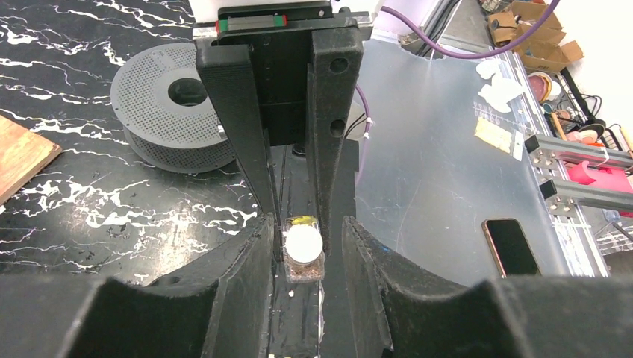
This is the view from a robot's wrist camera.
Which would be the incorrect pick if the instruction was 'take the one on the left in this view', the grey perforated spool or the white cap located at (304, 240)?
the white cap
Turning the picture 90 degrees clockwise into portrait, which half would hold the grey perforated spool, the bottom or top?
top
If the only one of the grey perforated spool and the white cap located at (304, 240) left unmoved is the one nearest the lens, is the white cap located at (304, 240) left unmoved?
yes
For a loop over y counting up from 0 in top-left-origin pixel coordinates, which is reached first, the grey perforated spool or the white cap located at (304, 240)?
the grey perforated spool
